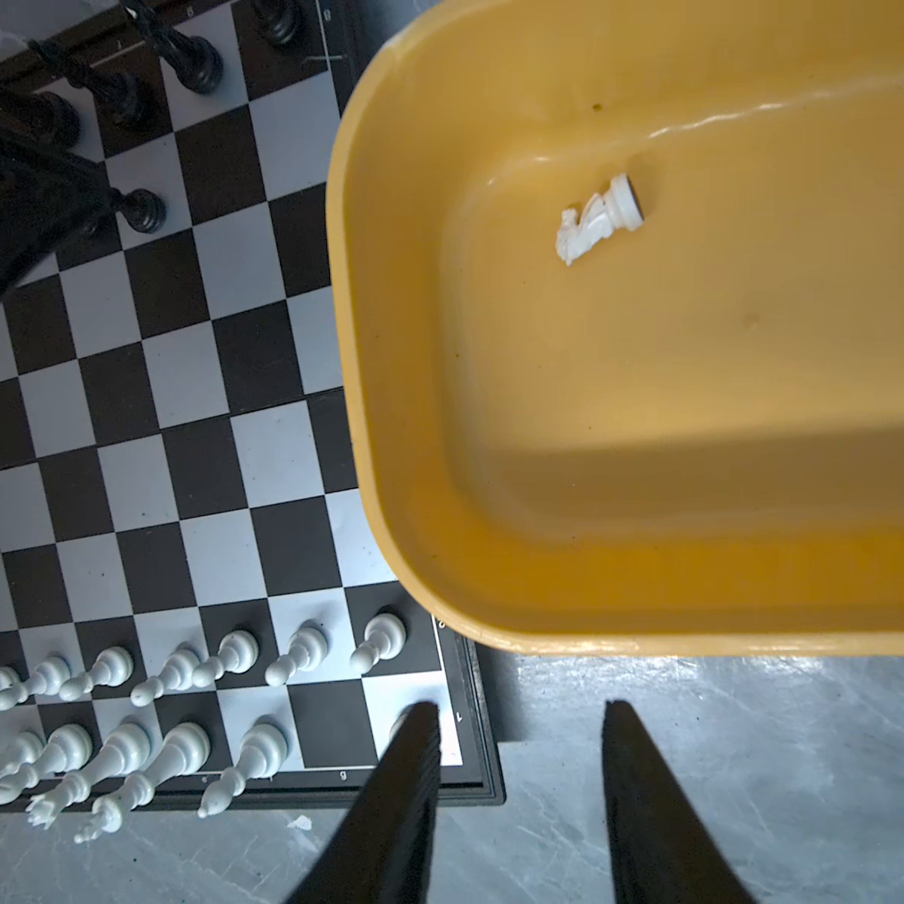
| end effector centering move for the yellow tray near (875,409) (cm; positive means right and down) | (12.2, -1.9) |
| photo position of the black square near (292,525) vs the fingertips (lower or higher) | higher |
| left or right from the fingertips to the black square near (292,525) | left |
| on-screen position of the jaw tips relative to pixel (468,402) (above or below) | below |
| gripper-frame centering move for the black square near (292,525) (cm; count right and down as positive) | (-9.0, 3.4) |
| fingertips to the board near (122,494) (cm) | 21.7 |
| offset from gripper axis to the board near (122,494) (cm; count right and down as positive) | (-17.2, 3.3) |
